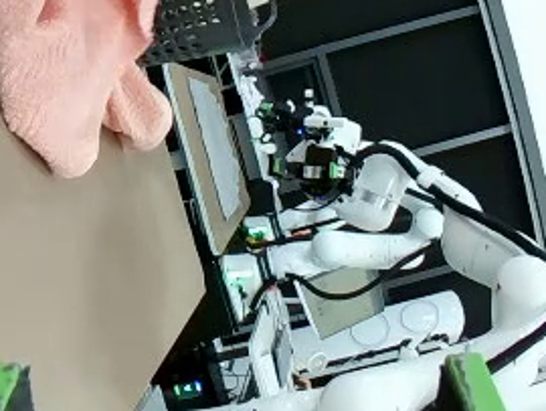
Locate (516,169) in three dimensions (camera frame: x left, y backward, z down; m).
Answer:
(-1.602, -4.650, -0.228)

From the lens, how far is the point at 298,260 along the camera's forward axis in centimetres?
226.2

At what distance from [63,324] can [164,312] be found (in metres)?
0.35

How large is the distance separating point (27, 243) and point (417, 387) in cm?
69.1

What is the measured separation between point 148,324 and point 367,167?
58.8cm

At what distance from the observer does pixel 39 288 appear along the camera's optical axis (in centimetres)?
59.7

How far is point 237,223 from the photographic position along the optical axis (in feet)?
8.90

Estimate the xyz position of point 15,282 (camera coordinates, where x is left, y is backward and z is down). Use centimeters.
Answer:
(20.2, -55.1, 6.2)

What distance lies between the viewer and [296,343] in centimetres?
323.3

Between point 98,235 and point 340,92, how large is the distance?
406.5 cm

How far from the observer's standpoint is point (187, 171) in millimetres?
2160

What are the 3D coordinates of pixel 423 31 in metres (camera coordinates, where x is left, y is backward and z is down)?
(-0.983, -4.606, -1.118)

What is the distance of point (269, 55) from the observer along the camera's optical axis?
4.66m

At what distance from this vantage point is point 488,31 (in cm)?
455.1

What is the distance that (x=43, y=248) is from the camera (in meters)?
0.62

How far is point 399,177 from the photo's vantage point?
51.83 inches
